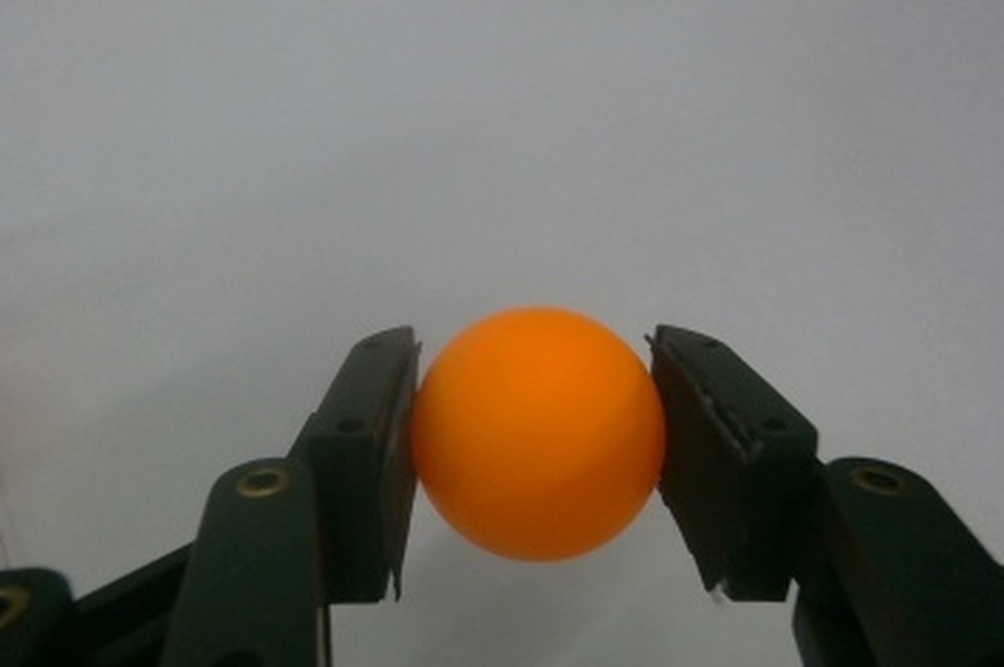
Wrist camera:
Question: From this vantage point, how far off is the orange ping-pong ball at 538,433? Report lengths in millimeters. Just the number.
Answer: 81

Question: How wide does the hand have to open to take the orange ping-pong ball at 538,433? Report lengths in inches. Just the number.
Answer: 1.4

